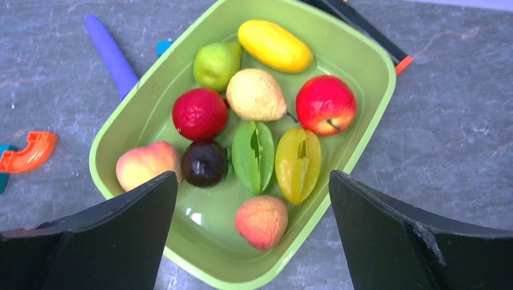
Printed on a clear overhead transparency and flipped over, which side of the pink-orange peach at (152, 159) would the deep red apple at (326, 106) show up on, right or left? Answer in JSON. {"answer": "left"}
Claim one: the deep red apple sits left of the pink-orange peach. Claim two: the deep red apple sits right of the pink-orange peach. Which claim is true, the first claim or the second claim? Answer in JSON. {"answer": "the second claim"}
